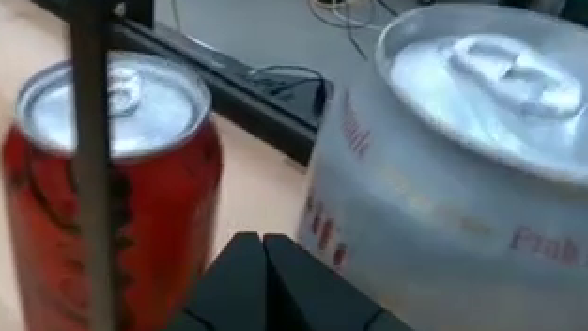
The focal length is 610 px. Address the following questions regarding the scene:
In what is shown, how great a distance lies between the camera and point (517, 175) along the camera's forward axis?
97 mm

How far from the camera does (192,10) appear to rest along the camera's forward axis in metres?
2.535

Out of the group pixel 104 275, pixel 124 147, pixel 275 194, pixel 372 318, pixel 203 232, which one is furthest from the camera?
pixel 275 194

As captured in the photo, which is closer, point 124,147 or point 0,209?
point 124,147

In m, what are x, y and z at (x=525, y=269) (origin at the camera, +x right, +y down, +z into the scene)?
(0.035, 0.016, 0.100)

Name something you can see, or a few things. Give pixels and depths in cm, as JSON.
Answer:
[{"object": "silver can", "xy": [508, 198], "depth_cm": 9.7}, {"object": "red can", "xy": [166, 232], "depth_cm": 16.1}]

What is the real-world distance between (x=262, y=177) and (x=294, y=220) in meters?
0.038

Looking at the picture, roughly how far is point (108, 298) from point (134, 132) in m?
0.047

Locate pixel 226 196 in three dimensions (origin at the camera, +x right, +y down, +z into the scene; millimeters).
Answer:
(-38, 17, 335)

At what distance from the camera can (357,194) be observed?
0.104m

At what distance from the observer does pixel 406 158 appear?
100 millimetres

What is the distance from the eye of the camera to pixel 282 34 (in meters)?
2.474

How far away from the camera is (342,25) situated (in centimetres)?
263.1

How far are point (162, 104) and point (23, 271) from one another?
66 mm

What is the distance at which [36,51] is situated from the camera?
0.426 meters

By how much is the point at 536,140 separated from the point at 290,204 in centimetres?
23.9

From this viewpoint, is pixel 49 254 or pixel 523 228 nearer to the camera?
pixel 523 228

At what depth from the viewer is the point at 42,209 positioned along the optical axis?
152 millimetres
